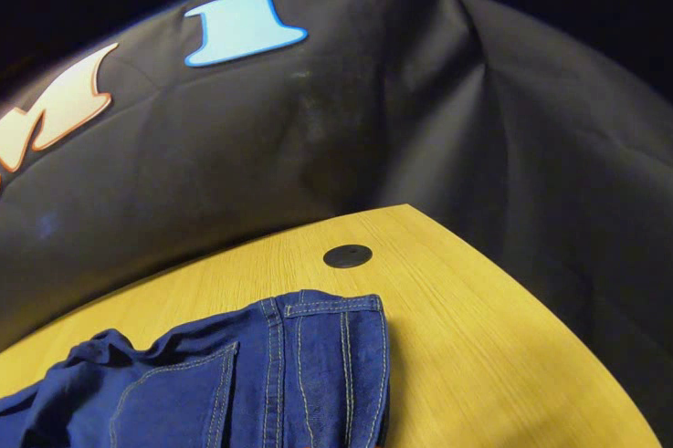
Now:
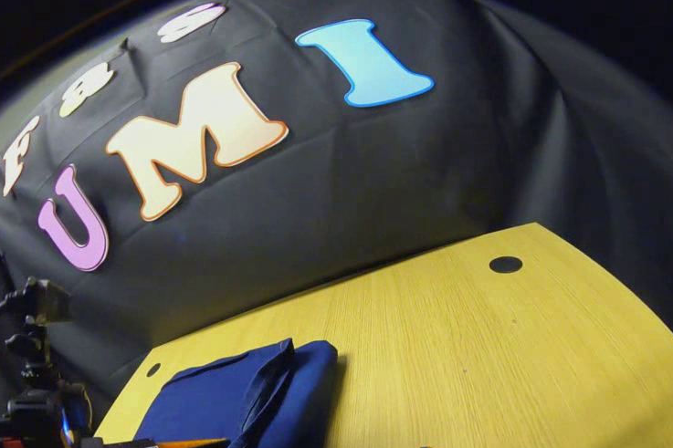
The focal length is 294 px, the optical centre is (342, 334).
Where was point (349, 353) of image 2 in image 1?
hidden
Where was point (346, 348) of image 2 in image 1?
hidden
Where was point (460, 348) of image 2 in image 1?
hidden
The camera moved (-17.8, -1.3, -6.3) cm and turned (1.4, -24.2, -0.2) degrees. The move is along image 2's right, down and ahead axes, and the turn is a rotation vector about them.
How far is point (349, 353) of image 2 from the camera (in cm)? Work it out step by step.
Match in image 1: hidden, so can't triangulate
Estimated depth ≈ 42.8 cm
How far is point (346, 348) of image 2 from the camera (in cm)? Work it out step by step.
Match in image 1: hidden, so can't triangulate
Estimated depth ≈ 44.2 cm
